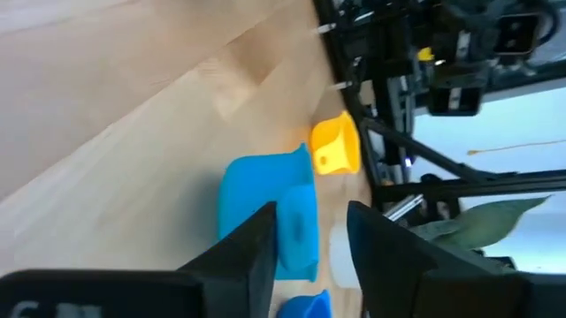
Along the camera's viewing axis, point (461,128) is 290.1 centimeters out.
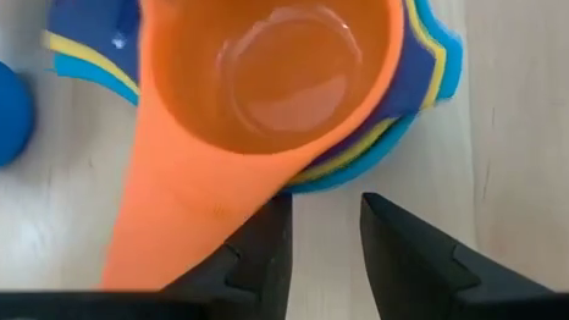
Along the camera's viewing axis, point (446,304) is 6.1 centimeters out.
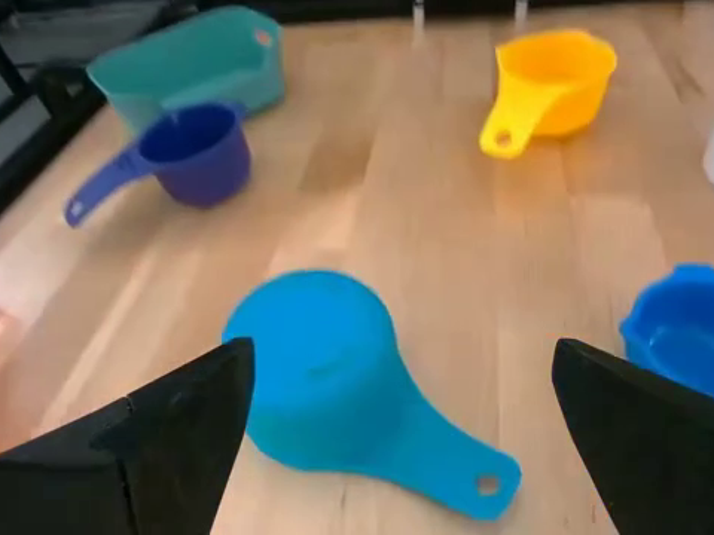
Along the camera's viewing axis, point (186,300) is 29.9 centimeters out.
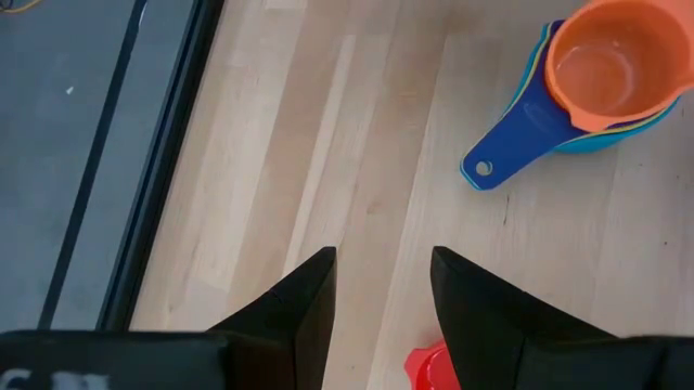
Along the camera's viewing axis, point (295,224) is 31.3 centimeters out.
